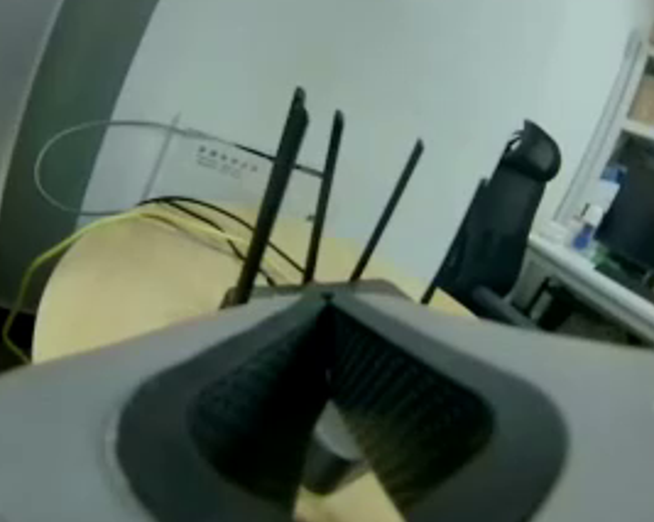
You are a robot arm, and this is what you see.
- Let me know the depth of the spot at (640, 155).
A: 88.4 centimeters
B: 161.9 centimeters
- B
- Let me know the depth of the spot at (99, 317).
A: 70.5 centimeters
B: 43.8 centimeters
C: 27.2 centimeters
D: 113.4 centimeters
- C
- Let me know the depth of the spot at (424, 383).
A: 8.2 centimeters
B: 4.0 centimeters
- A
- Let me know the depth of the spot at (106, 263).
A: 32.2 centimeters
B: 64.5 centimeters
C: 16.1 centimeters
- A
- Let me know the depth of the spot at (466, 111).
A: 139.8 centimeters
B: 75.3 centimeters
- B
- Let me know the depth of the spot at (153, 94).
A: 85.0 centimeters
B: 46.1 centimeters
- B
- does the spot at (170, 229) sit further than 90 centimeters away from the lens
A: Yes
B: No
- B
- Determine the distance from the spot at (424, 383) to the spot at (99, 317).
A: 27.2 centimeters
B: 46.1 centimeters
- A
